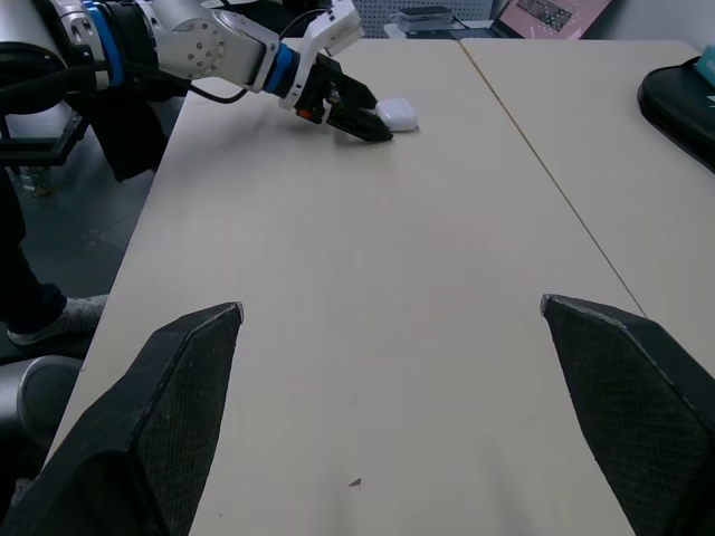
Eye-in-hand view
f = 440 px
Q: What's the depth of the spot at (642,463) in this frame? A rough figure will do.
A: 7 centimetres.
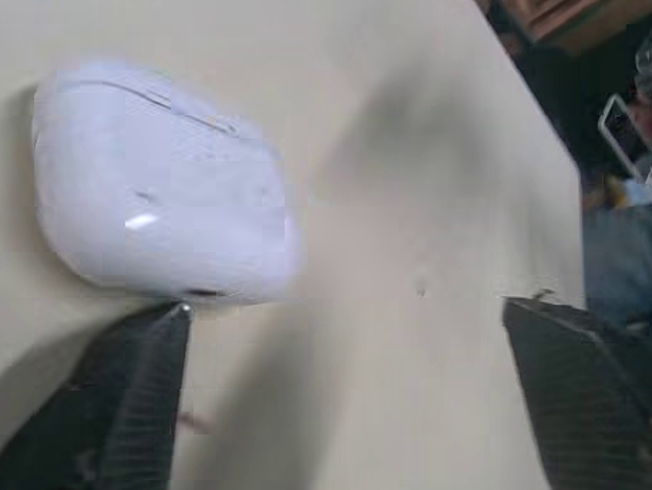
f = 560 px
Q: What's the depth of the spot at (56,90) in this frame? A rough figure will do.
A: 9 centimetres.
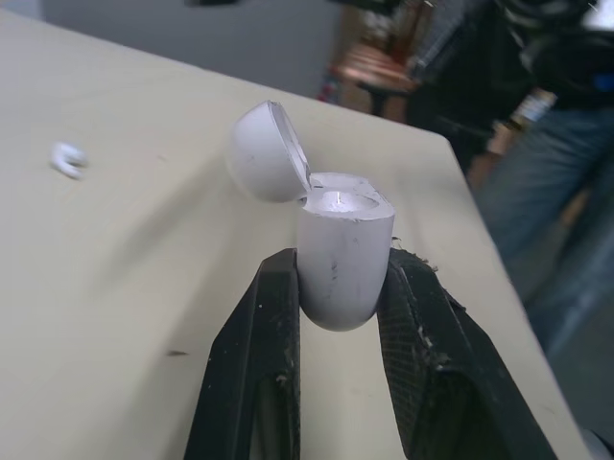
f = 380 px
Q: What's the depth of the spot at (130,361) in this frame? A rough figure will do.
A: 14 centimetres.
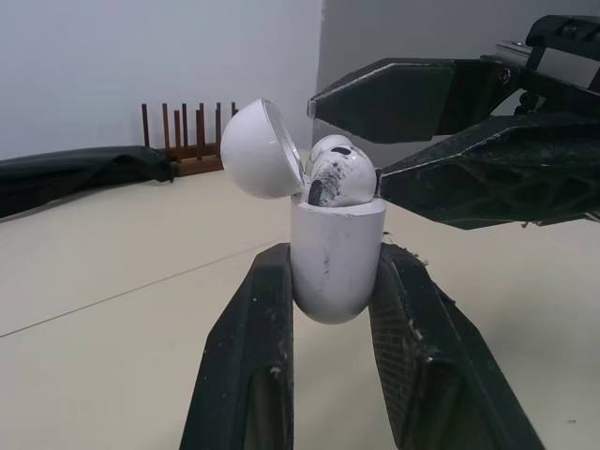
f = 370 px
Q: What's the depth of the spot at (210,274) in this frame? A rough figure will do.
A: 31 centimetres.
